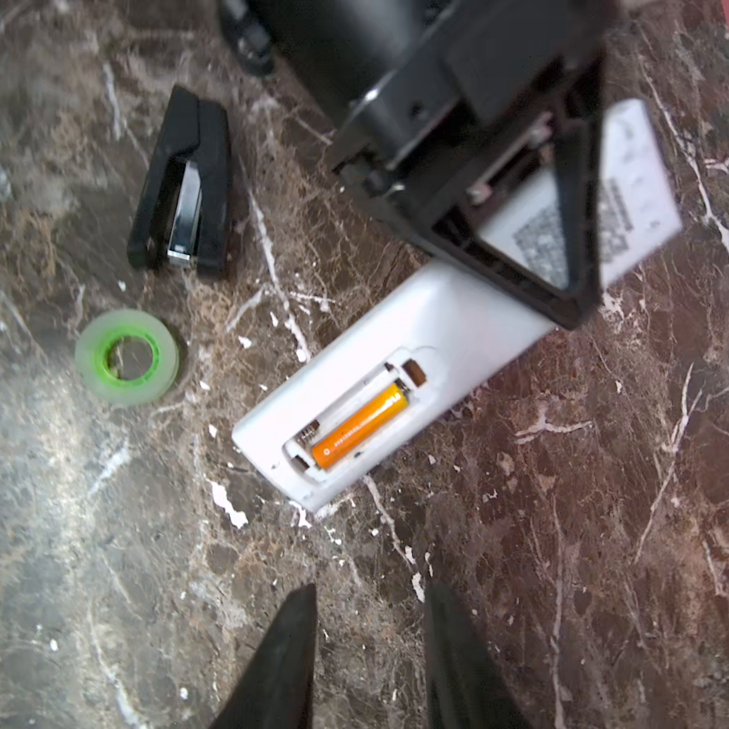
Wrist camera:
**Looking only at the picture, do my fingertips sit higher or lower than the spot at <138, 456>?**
lower

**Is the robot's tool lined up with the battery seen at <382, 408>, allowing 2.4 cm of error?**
yep

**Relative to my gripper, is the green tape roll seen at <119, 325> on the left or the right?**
left

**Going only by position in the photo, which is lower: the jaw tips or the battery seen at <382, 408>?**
the jaw tips

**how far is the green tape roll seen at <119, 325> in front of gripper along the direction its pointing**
16.0 cm

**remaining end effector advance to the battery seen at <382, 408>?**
7.4 cm

